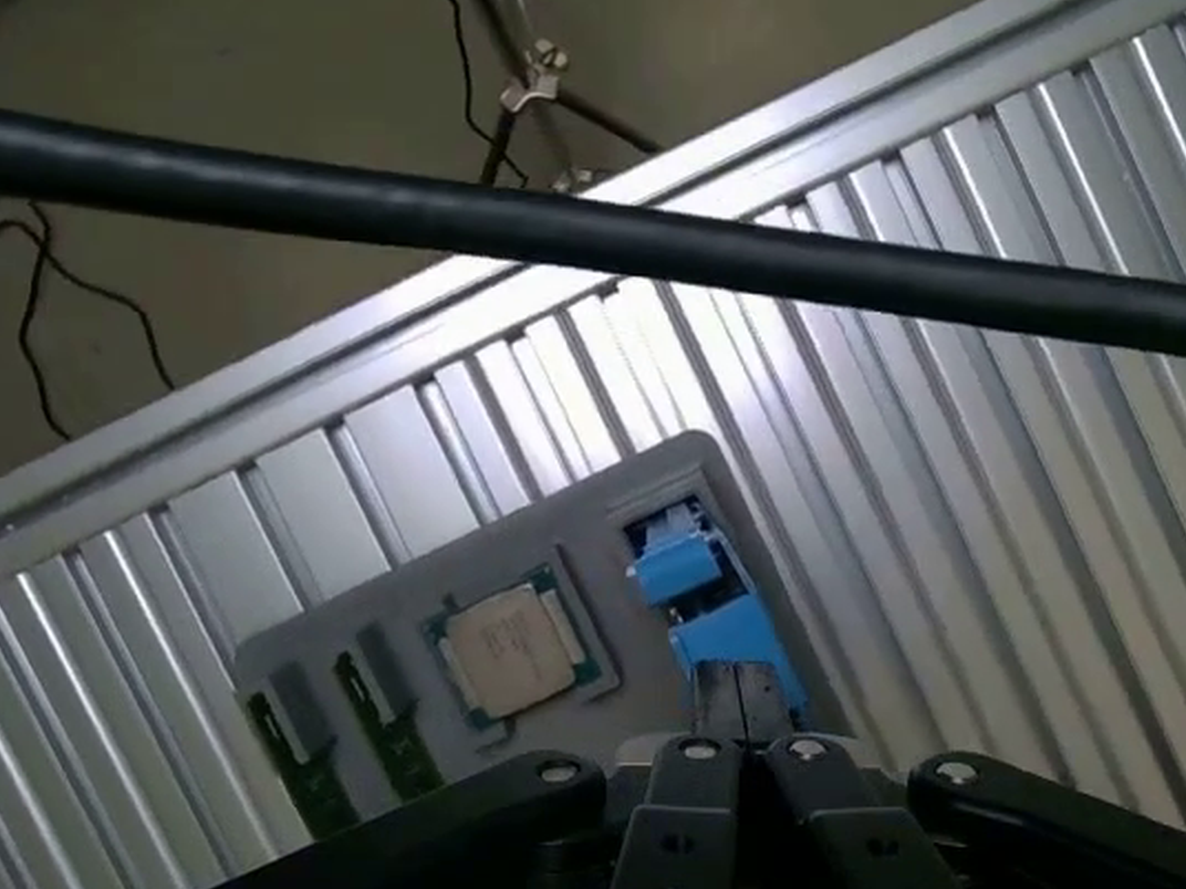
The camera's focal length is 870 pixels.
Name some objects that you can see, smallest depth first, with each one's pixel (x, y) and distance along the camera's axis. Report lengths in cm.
- blue plastic part: [669, 569]; 17.3 cm
- blue plastic part: [742, 629]; 17.7 cm
- green RAM module: [399, 746]; 32.0 cm
- green RAM module: [315, 786]; 32.1 cm
- gray foam tray: [576, 529]; 33.2 cm

